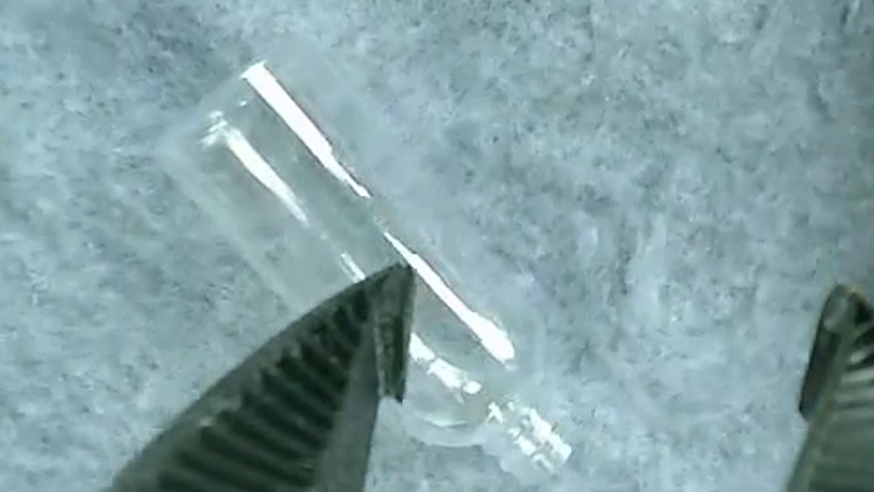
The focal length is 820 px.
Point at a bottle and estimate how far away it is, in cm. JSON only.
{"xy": [252, 157], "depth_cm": 20.4}
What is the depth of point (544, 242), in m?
0.210
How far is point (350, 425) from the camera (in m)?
0.099
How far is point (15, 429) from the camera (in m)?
0.193
